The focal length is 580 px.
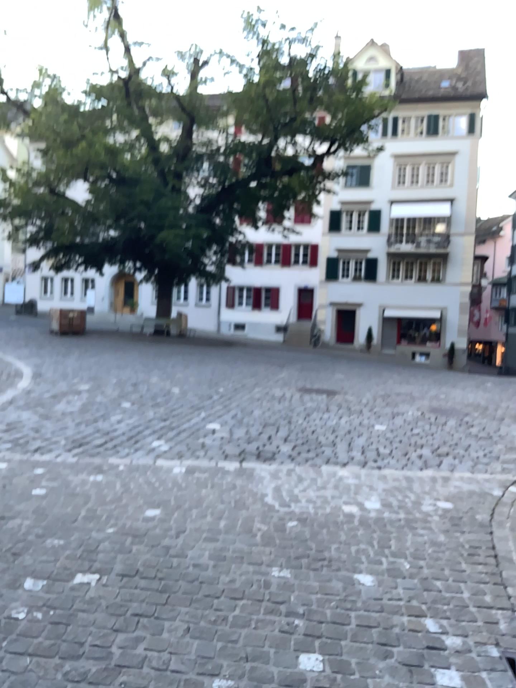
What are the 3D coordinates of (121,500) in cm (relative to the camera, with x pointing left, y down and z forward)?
(90, 108, 382)

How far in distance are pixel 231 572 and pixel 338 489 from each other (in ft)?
5.38

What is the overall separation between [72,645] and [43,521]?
1.28m

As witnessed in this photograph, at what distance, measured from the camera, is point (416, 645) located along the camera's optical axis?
2414 millimetres

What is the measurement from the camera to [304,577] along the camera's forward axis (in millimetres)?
2924

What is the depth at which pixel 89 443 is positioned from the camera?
489cm

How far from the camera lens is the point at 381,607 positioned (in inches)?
106

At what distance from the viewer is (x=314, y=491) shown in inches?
169

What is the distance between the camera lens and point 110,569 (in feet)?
9.35

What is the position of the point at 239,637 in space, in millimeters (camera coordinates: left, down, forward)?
(72, 1219, 2348)

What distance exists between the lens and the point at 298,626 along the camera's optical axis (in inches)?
97.5

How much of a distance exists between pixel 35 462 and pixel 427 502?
290 centimetres

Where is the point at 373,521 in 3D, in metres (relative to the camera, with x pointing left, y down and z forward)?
(-0.76, 1.20, 3.77)

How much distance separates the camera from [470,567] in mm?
3180

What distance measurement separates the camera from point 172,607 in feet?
8.34
